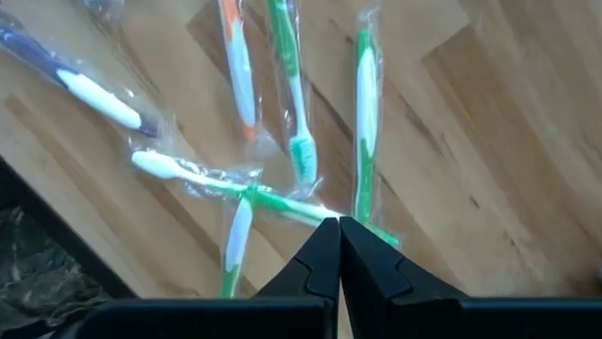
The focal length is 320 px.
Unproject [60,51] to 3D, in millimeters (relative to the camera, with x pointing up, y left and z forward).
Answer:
(76, 155, 212)

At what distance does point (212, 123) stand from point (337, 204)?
9.5cm

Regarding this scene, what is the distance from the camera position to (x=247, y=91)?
192 mm

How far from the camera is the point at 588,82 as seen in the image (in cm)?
16.3

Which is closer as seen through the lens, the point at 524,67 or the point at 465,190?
the point at 524,67

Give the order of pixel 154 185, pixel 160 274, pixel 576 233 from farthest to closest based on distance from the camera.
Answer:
pixel 160 274 → pixel 154 185 → pixel 576 233

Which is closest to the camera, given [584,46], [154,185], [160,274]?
[584,46]

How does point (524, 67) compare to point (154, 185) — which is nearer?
point (524, 67)

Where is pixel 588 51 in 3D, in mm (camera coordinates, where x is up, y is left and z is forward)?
(61, -148, 159)

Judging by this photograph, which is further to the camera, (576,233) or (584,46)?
(576,233)

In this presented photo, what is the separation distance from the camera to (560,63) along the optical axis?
0.163m

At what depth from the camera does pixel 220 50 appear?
0.629 feet

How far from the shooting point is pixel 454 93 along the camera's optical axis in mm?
177

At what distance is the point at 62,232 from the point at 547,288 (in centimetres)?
35.9

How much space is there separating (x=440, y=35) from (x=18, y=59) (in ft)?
0.875

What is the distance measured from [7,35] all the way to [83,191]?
0.111 m

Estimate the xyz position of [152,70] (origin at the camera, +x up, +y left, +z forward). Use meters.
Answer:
(0.062, 0.092, 0.204)

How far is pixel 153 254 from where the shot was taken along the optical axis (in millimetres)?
253

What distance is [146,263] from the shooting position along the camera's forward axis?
25.8 cm

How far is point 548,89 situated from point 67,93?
0.973ft

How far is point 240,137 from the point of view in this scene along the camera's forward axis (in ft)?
0.673

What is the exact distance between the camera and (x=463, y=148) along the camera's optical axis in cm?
18.5

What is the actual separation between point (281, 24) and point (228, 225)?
0.135 m
